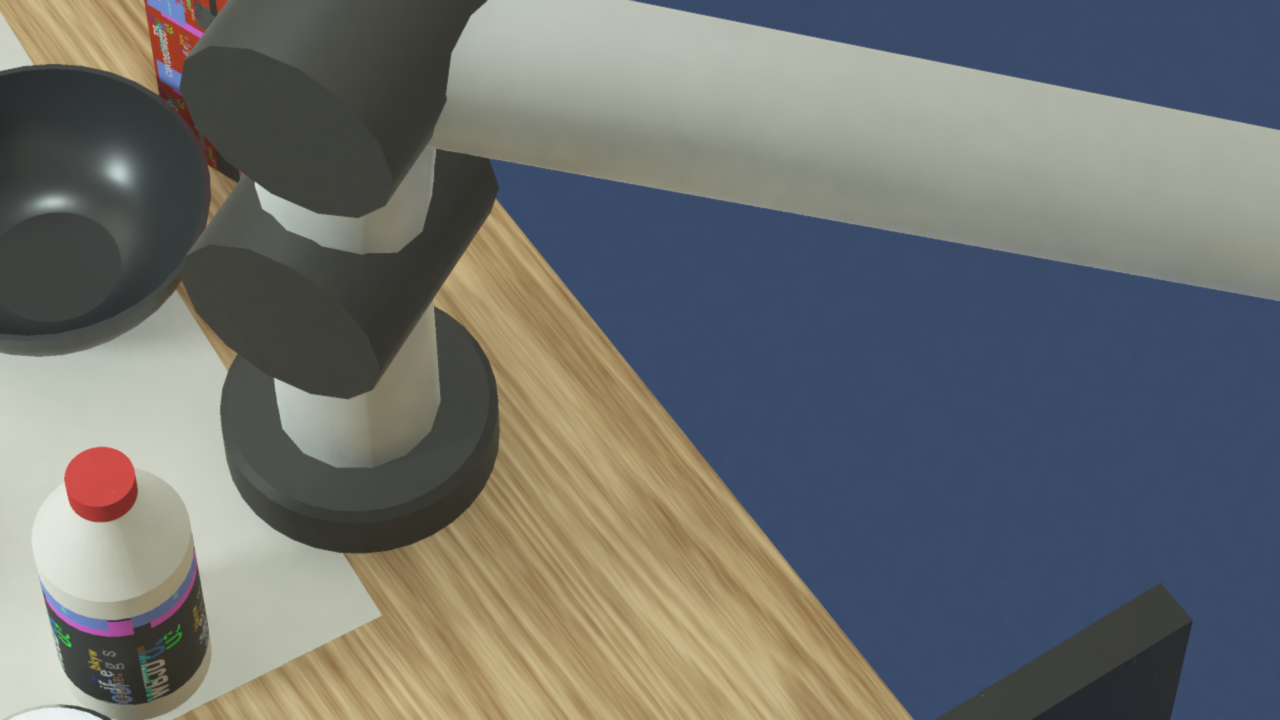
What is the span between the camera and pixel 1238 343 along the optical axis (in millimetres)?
3059

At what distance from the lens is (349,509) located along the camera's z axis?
6.180 ft

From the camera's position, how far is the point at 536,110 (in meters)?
1.675

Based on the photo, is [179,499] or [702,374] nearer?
[179,499]

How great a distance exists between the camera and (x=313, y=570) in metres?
1.906

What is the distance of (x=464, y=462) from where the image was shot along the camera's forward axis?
1.898 meters

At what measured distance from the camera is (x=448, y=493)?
6.212ft

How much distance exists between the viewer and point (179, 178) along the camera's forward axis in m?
1.987

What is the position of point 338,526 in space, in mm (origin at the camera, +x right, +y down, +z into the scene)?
(-138, 76, 1887)

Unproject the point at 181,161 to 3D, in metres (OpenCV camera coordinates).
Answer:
(-0.220, -0.095, 1.984)

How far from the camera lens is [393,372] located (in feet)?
6.037

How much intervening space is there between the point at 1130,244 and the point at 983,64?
1.422 metres

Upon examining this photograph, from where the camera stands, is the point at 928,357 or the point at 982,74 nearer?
the point at 982,74

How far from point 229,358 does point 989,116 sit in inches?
16.53

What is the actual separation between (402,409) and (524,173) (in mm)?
1287

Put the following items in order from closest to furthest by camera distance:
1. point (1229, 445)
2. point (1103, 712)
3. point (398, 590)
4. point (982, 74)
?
point (1103, 712), point (982, 74), point (398, 590), point (1229, 445)

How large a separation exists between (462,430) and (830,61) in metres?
0.285
